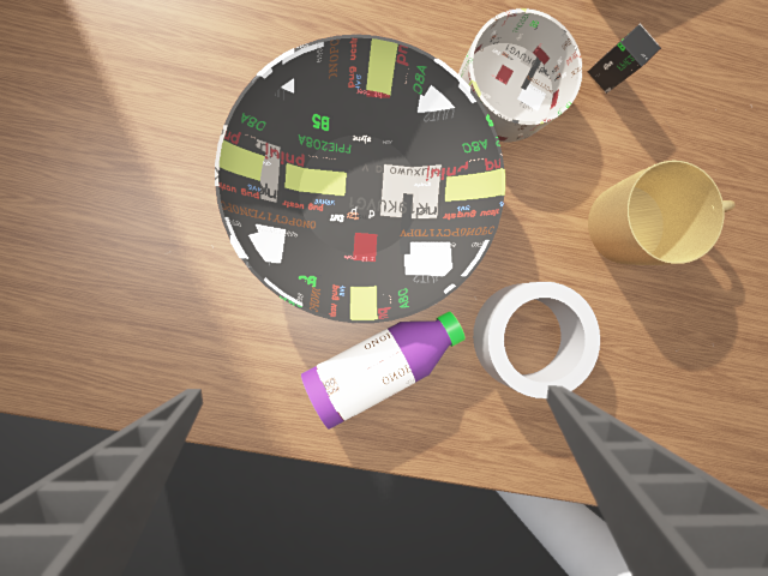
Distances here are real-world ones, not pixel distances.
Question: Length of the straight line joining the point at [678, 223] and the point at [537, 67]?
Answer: Roughly 0.208 m.

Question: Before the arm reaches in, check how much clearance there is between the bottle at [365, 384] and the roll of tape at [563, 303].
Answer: Roughly 0.016 m.

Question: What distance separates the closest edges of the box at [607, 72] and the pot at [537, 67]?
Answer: Roughly 0.037 m.

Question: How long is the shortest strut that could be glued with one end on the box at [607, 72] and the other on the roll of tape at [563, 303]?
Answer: Roughly 0.209 m.

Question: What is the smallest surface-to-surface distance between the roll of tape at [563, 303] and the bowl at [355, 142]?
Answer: Roughly 0.046 m.

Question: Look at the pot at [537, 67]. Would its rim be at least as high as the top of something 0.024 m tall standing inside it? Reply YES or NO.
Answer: YES.

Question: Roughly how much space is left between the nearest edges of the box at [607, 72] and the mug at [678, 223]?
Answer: Roughly 0.090 m.

